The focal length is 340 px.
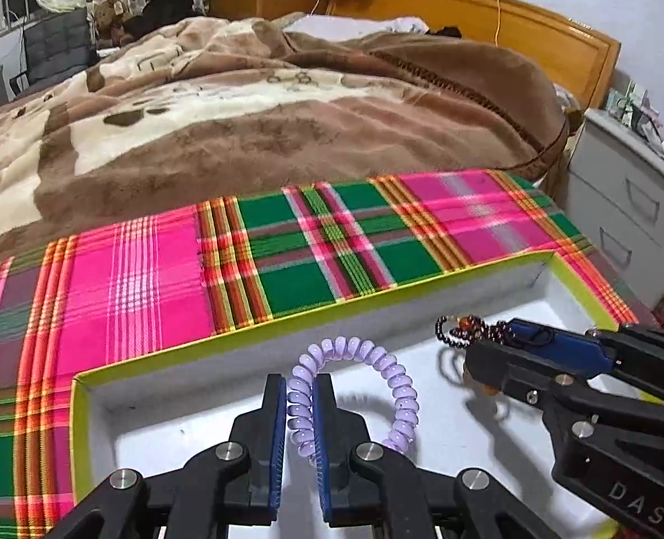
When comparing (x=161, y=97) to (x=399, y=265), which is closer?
(x=399, y=265)

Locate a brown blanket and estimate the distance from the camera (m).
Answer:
(249, 117), 0.502 m

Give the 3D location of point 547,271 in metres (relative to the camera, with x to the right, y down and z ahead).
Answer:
(0.149, -0.002, 0.203)

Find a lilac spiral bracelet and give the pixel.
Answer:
(383,380)

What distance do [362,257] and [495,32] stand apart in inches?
50.47

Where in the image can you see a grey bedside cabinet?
(641, 206)

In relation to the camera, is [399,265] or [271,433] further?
[399,265]

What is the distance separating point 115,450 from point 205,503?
0.317 ft

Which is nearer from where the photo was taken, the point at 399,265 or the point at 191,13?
the point at 399,265

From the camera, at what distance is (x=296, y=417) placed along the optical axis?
114 mm

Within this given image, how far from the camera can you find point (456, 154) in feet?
1.610

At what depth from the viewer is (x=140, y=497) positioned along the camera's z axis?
0.054m

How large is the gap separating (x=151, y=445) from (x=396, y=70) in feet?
2.890

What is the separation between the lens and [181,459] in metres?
0.118

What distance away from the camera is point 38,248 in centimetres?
19.6

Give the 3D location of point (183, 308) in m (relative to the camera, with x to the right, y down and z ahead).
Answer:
(-0.081, 0.021, 0.175)

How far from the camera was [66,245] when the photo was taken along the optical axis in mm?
201

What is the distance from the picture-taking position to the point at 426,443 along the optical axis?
13.5 cm

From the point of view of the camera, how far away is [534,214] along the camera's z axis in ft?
0.961

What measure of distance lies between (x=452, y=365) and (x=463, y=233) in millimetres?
121
